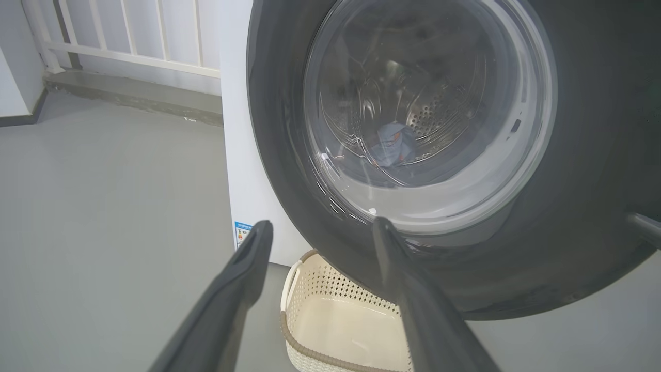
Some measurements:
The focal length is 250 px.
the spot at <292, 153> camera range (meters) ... 0.421
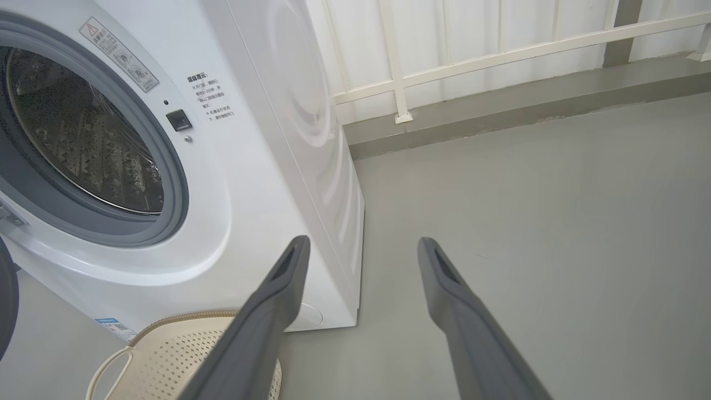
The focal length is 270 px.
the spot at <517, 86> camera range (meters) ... 1.053
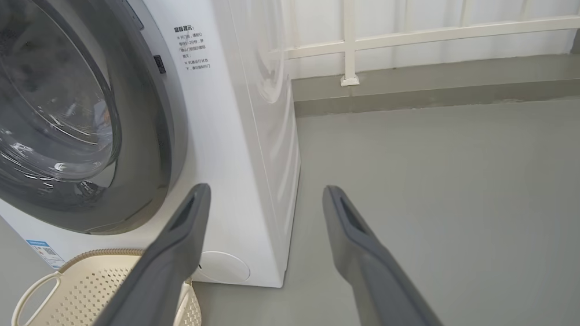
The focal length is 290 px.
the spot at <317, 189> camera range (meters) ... 0.755
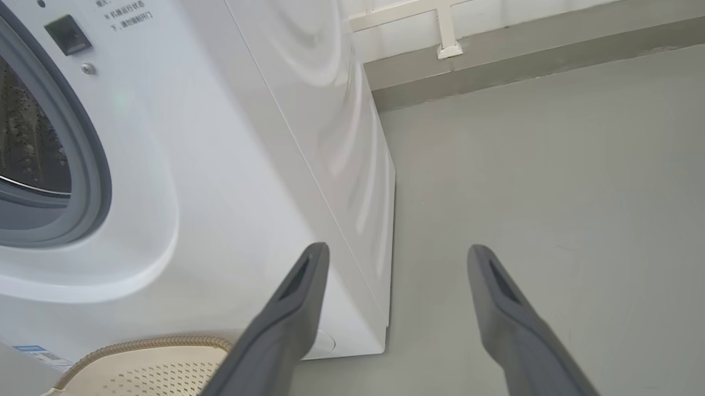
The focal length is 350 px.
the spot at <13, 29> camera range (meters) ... 0.238
